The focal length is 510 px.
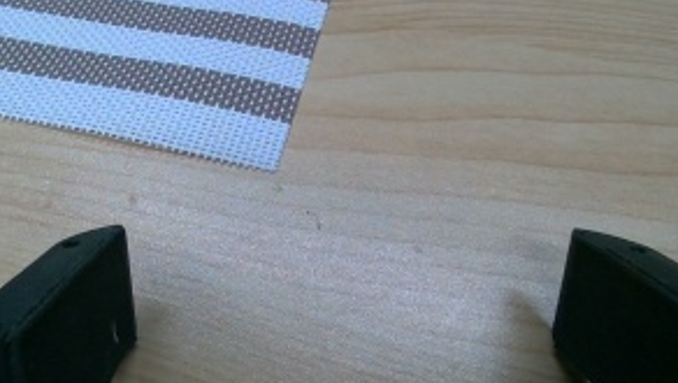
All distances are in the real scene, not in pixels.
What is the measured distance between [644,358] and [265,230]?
0.072 m

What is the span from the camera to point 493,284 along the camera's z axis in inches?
4.28

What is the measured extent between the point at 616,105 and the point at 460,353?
0.080 meters

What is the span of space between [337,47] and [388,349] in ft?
0.271

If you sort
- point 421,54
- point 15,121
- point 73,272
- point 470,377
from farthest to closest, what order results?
point 421,54
point 15,121
point 470,377
point 73,272

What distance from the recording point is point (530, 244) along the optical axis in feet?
0.374

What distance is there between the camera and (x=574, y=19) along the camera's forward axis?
0.501ft

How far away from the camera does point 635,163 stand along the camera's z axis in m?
0.127

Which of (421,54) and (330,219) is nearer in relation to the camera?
(330,219)

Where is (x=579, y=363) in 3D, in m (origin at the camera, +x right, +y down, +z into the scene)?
(0.043, 0.031, 0.092)

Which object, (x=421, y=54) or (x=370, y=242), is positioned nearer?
(x=370, y=242)

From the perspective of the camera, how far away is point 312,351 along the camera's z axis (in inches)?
3.87

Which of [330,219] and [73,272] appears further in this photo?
[330,219]

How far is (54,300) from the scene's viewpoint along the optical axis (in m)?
0.061

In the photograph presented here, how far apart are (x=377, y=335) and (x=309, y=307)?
15mm

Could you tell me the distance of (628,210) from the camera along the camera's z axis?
12.0 cm

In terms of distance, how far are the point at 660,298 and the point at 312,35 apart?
106mm

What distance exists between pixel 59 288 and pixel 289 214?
0.057m

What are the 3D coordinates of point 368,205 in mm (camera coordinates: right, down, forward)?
(6, 3, 116)

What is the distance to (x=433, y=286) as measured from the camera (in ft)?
0.351

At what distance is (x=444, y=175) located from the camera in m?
0.122

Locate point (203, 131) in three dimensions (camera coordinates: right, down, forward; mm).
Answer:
(-34, -15, 123)

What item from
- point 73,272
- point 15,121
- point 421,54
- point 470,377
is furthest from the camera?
point 421,54
